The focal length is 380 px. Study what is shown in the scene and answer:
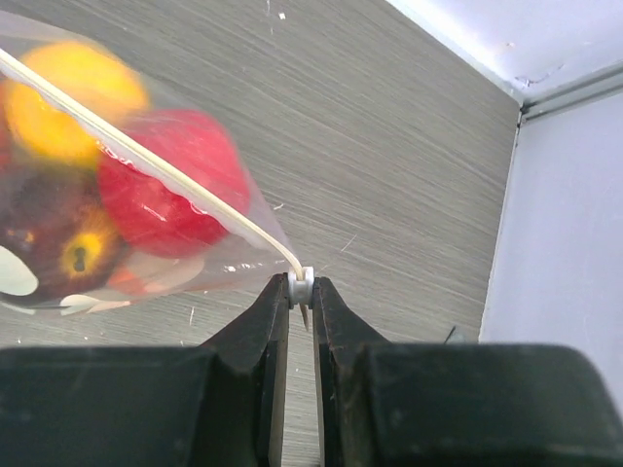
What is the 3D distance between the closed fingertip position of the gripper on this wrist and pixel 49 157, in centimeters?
14.1

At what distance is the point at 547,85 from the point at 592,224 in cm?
24.1

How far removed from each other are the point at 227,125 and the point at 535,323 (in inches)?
18.54

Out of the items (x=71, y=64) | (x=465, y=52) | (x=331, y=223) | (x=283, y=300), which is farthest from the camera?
(x=465, y=52)

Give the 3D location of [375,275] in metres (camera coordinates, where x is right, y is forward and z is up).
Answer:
(0.080, 0.445, -0.044)

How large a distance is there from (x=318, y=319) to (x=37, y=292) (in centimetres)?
14.2

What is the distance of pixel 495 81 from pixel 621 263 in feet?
1.015

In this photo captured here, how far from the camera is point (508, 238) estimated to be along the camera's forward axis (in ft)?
1.837

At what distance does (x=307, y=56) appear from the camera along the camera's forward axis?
424 mm

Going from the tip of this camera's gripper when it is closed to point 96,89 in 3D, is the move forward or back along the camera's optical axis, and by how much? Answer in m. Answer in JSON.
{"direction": "forward", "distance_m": 0.047}

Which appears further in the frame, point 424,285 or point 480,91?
point 480,91

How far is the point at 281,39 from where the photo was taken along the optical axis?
0.411 metres

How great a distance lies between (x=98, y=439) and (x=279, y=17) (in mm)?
459

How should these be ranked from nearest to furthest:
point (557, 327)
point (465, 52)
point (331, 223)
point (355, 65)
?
point (331, 223)
point (355, 65)
point (557, 327)
point (465, 52)

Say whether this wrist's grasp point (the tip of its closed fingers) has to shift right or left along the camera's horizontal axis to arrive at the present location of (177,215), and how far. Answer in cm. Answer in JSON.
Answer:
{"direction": "left", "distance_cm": 5.6}

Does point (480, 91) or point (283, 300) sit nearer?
point (283, 300)

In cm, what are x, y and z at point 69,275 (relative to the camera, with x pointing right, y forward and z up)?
(-11.0, 17.6, -1.8)

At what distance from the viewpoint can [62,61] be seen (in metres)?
0.197

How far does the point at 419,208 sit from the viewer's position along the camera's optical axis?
48.3cm

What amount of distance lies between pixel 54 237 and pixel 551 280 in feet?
1.856

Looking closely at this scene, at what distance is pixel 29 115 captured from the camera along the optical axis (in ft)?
0.605

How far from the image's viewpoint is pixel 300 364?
394mm

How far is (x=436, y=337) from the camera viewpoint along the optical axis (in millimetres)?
486

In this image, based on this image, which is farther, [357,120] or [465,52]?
[465,52]

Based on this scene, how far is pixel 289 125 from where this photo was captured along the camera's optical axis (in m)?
0.408

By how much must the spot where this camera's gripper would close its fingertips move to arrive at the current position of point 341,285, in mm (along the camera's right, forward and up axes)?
(41, 274, -35)

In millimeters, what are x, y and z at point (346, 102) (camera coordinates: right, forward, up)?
(46, 443, 157)
